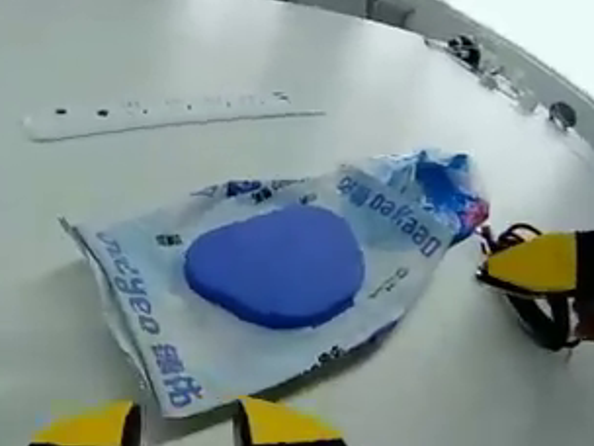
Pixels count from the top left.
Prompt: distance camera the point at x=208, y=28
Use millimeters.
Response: 569

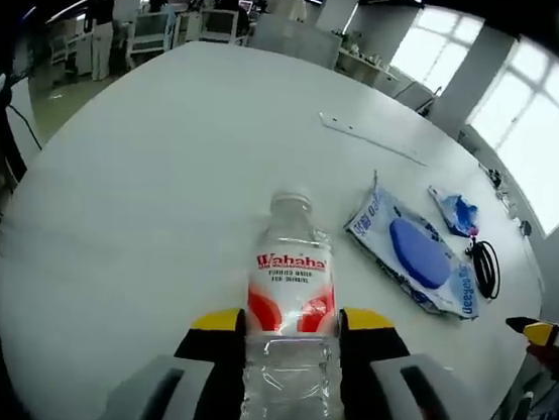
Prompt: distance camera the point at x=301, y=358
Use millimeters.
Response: 72

